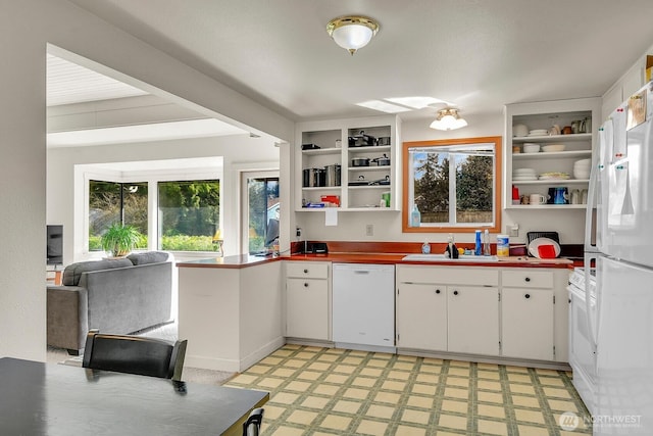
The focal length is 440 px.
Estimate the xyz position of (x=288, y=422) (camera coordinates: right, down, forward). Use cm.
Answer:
(-23, 125, 273)

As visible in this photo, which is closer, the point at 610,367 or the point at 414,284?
the point at 610,367

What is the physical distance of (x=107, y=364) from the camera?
62.1 inches

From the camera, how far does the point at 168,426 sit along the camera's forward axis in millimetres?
1039

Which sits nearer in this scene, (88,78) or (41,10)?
(41,10)

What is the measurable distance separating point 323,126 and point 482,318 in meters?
2.49

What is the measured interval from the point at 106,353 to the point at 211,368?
2212 millimetres

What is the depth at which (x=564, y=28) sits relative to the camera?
2.53m

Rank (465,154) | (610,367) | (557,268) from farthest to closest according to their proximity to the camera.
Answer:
(465,154) > (557,268) > (610,367)

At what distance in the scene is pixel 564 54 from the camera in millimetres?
2928

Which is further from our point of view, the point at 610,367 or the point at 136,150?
the point at 136,150

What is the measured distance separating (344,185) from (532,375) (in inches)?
96.1

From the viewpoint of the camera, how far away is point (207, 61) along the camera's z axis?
303cm

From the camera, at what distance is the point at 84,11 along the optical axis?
91.1 inches

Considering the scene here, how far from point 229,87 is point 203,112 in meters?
0.35

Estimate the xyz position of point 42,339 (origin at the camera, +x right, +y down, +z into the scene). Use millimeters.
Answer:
(-1330, 568, 2078)

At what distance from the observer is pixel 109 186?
704cm

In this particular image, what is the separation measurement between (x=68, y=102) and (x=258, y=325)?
10.7 ft

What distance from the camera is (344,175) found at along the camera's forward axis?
468 cm

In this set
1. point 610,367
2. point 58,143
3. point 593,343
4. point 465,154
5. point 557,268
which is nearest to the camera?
point 610,367

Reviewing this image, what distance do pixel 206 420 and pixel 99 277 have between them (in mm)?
3565

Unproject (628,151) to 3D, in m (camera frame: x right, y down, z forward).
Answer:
(1.20, -0.26, 1.76)

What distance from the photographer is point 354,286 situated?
4234mm
